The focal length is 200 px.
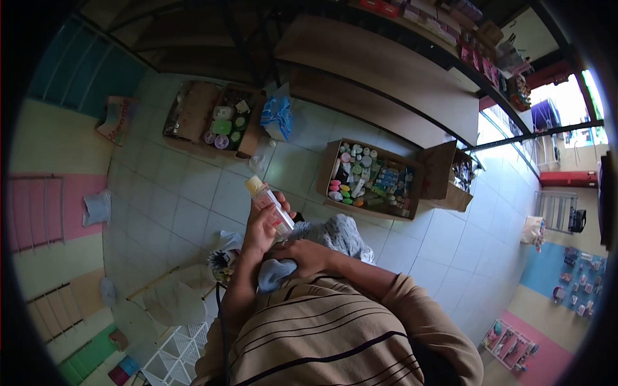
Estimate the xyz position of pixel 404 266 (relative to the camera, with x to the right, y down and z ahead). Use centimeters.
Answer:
(65.2, 45.9, 121.0)

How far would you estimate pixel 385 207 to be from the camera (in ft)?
3.747

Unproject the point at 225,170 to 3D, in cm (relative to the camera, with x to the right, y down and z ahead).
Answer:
(-55.4, -19.1, 120.8)

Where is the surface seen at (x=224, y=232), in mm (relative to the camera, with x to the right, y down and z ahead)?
(-545, 207, 1171)

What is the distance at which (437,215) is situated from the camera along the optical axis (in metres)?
1.222

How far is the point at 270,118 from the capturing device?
852 millimetres

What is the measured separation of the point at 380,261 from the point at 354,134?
0.838 meters

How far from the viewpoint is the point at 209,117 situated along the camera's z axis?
3.038ft

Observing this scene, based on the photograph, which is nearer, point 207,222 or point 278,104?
point 278,104

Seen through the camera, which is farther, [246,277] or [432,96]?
[432,96]

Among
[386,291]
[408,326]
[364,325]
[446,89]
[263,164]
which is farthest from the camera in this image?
[263,164]

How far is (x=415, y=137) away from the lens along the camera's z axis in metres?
1.123

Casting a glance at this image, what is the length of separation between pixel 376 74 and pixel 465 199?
0.838 m

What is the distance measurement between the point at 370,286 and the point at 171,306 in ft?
3.720

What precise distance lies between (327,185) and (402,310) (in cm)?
79.3

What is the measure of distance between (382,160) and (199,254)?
141.7 cm

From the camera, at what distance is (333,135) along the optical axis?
1.183m

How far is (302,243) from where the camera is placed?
1.250ft

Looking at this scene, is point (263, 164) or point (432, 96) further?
point (263, 164)

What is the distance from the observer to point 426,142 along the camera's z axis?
3.849ft

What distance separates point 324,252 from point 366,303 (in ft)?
0.478

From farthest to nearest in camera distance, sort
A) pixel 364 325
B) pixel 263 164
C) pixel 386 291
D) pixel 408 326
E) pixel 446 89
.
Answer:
pixel 263 164, pixel 446 89, pixel 386 291, pixel 408 326, pixel 364 325

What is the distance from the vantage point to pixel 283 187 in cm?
120.9
